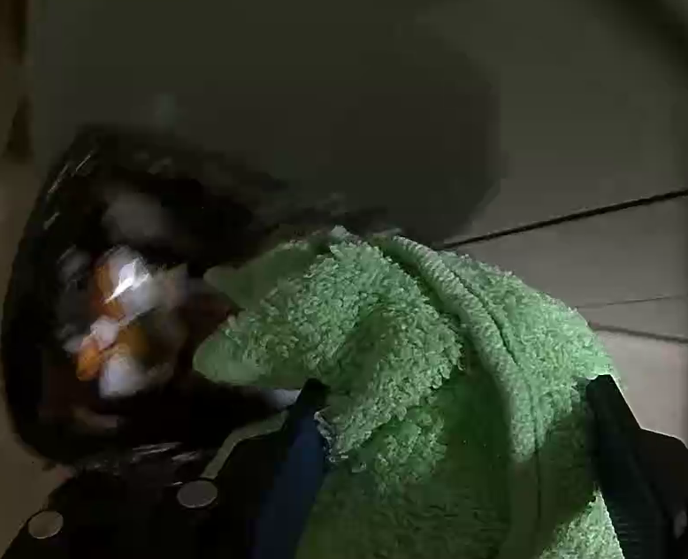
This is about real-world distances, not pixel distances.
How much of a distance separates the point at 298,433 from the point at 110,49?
21.1 cm

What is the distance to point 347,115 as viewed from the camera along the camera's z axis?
0.270 m

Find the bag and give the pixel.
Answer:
(42, 303)

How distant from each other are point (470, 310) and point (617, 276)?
0.541m

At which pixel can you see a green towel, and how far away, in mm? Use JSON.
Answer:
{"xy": [432, 427], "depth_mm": 108}

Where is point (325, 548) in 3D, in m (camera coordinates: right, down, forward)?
(-0.006, 0.057, 0.107)

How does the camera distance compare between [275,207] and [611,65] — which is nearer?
[611,65]

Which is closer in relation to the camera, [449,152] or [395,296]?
[395,296]

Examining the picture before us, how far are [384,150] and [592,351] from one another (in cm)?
21.8

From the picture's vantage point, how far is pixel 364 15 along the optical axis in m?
0.183

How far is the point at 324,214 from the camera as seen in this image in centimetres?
40.5

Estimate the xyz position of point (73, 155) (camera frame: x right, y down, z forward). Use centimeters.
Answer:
(-17.5, -7.4, 30.9)

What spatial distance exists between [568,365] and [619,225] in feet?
1.089

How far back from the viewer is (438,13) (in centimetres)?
17.5

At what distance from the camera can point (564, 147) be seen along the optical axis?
0.267 m

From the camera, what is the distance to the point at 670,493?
0.067m

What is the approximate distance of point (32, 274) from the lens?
0.301m

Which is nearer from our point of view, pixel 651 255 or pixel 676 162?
pixel 676 162

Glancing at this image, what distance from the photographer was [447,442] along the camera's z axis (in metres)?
0.107
